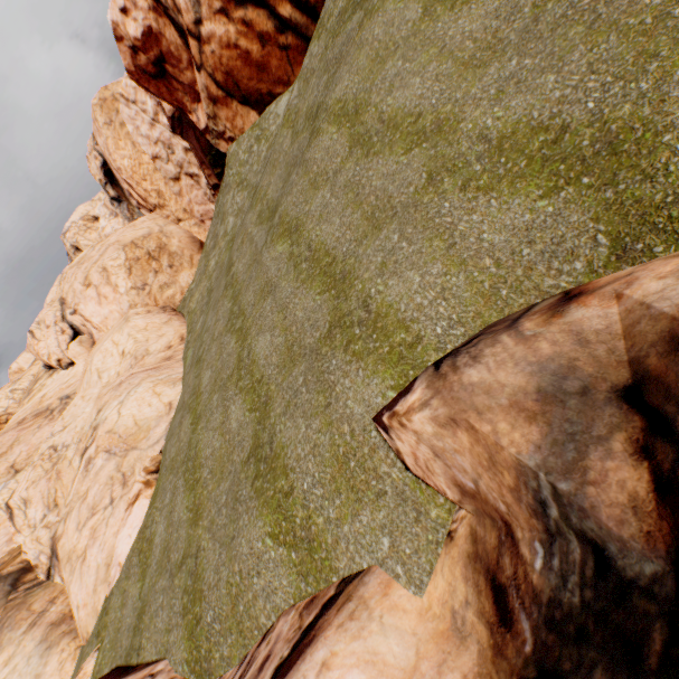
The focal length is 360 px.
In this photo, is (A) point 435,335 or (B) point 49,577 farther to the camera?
(B) point 49,577

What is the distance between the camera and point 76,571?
13003 millimetres

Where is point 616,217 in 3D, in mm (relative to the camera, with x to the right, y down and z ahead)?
(2827, -1249, 3675)

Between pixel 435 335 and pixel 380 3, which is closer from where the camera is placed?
pixel 435 335

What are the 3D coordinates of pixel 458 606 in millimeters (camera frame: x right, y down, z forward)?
(1172, 2642, 3625)

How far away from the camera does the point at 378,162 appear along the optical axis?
23.8 feet

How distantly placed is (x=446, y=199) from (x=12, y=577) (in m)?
23.2

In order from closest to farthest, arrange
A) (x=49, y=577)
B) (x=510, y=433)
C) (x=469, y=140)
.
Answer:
1. (x=510, y=433)
2. (x=469, y=140)
3. (x=49, y=577)

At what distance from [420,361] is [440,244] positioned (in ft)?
5.92

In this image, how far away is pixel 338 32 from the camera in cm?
1129

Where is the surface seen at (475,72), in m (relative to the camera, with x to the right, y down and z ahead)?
(2.30, -4.52, 5.99)

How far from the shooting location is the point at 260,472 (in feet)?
21.5

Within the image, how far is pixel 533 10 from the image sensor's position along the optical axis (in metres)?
5.38

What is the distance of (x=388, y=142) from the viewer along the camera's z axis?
7176mm

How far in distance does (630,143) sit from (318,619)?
6290 millimetres

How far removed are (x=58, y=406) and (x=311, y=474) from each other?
33.8 m

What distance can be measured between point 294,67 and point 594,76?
809 inches

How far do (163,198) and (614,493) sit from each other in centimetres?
7352

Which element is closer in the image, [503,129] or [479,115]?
[503,129]

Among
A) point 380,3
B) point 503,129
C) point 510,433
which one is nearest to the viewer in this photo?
point 510,433

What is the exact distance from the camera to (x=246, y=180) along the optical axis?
902 inches

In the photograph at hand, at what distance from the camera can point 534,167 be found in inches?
180

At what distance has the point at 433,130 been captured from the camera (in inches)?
247
